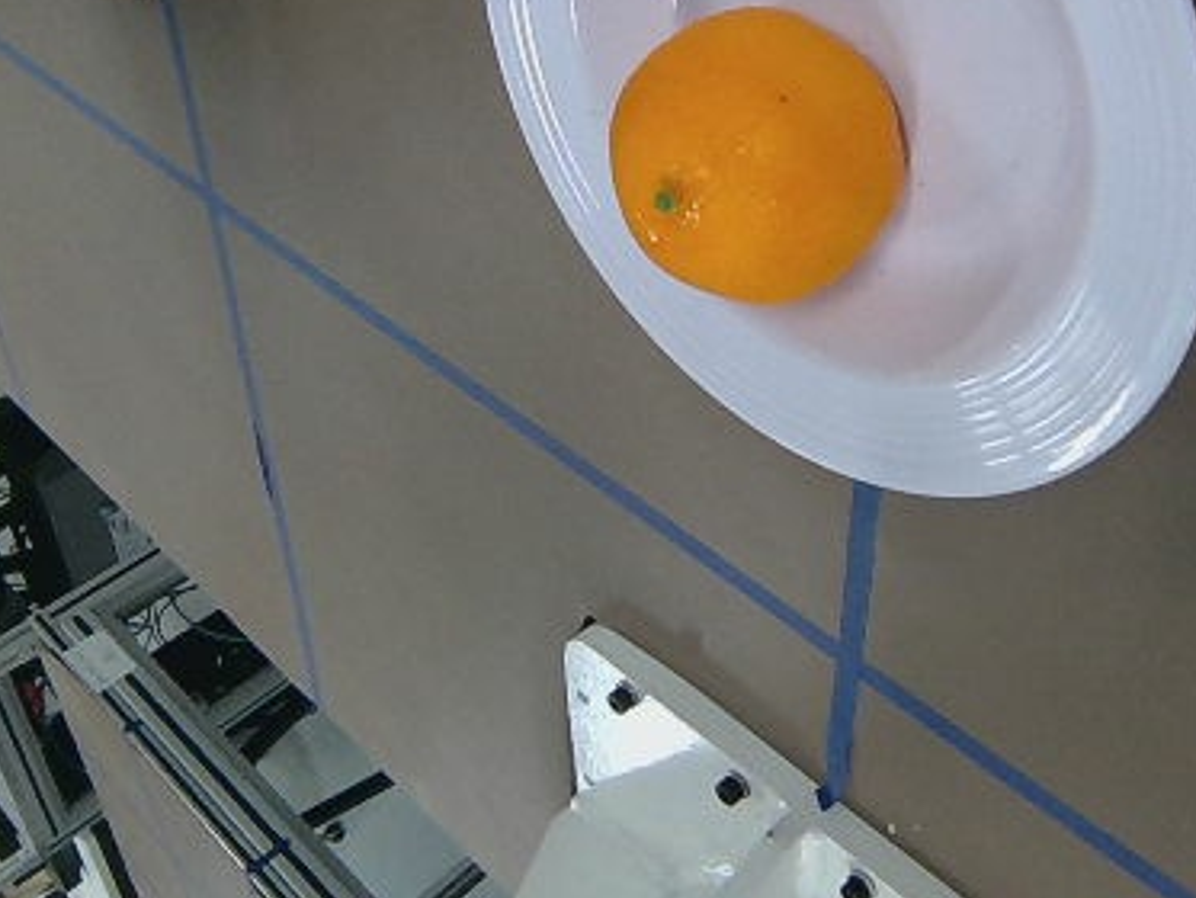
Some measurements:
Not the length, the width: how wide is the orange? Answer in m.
0.071 meters
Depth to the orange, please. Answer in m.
0.340 meters
